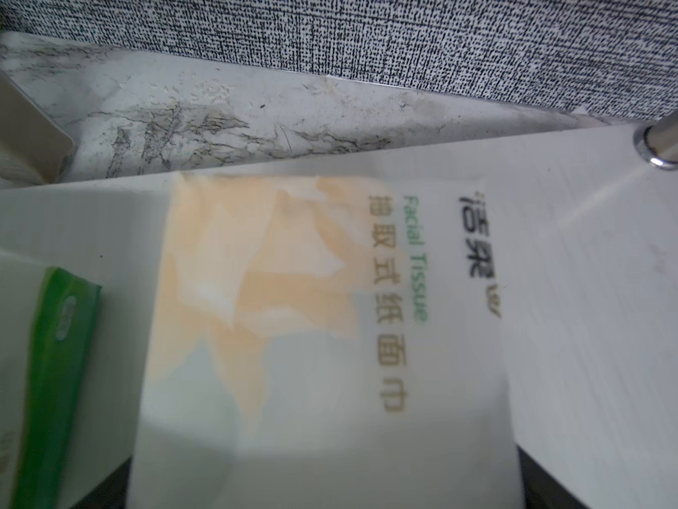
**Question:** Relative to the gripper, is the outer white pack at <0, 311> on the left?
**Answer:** yep

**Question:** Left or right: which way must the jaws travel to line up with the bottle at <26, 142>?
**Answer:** left

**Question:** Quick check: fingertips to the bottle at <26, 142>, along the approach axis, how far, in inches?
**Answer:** 5.6 in

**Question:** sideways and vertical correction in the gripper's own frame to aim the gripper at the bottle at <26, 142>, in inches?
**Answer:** left by 7.9 in and up by 2.6 in

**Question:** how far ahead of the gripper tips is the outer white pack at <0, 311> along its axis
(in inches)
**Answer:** 0.3 in

